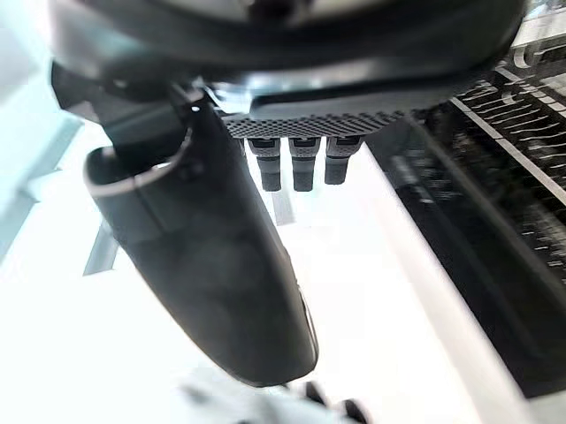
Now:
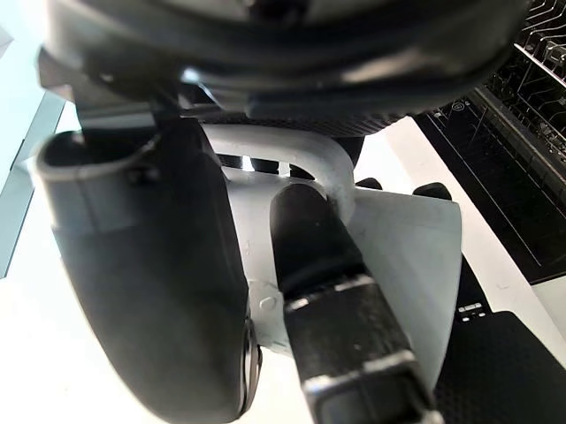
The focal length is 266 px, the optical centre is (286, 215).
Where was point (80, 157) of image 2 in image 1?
on the gripper
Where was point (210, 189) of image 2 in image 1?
on the gripper
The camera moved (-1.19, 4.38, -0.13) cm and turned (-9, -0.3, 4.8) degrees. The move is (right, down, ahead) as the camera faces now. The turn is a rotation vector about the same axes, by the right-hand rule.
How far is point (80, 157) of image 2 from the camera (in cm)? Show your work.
In image 1: it moves with the camera, so can't triangulate
Depth ≈ 4.6 cm
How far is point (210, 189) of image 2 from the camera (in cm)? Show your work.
In image 1: it moves with the camera, so can't triangulate
Depth ≈ 6.0 cm
